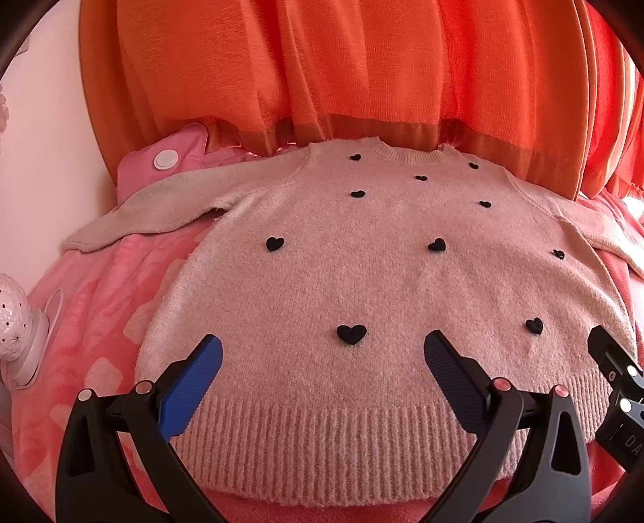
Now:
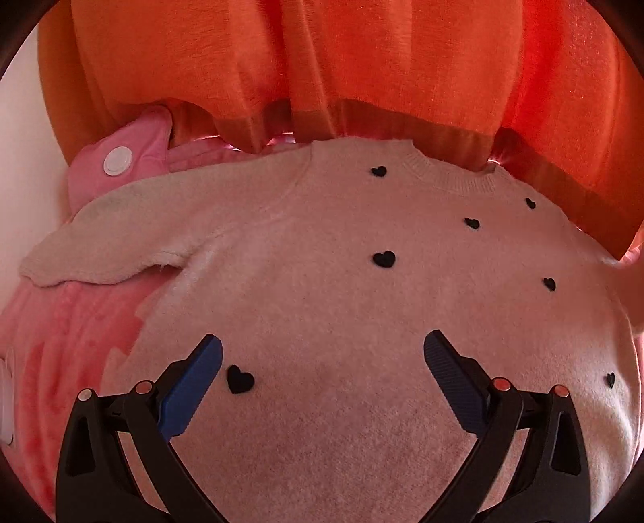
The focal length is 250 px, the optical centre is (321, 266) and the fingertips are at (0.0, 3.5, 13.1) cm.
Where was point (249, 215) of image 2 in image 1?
[272, 183]
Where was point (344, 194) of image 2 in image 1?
[332, 171]
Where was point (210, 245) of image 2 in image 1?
[249, 196]
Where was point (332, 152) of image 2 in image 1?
[323, 149]
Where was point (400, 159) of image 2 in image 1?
[370, 148]
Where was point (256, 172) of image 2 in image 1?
[272, 164]
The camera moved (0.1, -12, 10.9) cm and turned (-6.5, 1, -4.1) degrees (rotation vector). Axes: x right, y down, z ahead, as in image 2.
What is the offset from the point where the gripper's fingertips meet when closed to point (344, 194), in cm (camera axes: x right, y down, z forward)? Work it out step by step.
Same point in image 1: (332, 171)
Lens distortion: too large to triangulate
Depth ≈ 25.1 cm
Right of the camera ≈ 2.4 cm
Down from the camera ≈ -7.6 cm
From the fingertips = (right, down, depth) - fingertips = (2.4, -7.6, 25.1) - (0.0, 3.5, 13.1) = (2.4, -11.1, 12.0) cm
Between the fingers? no
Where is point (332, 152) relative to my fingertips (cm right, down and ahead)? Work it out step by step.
Same point in image 1: (323, 149)
Lens distortion: too large to triangulate
Depth ≈ 29.2 cm
Right of the camera ≈ 1.4 cm
Down from the camera ≈ -14.4 cm
From the fingertips = (right, down, depth) - fingertips = (1.4, -14.4, 29.2) - (0.0, 3.5, 13.1) = (1.4, -17.9, 16.1) cm
Between the fingers? no
